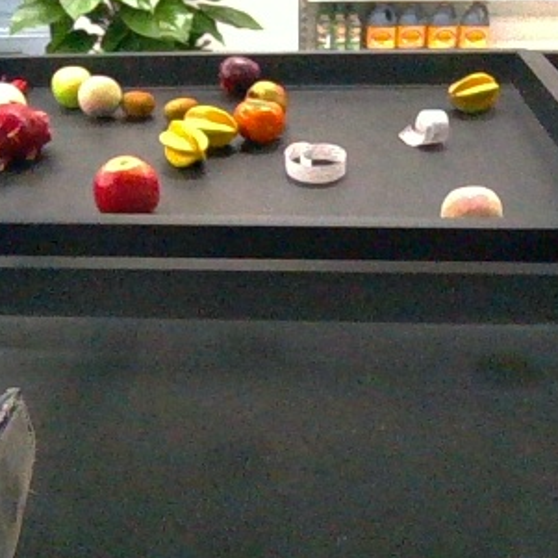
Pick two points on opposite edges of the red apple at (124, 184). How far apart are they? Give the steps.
True size ≈ 9.1 cm
Endpoints: (93, 184), (158, 184)
Size in pixels = 158 - 93 = 65 px
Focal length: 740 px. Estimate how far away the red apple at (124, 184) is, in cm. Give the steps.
Depth = focal length × true size / size in pixels = 740 × 9.1 / 65 = 103.6 cm
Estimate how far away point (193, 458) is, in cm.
67.9
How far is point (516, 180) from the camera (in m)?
1.139
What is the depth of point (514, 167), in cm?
117.7
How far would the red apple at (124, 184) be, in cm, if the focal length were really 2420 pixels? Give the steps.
Depth = focal length × true size / size in pixels = 2420 × 9.1 / 65 = 338.8 cm
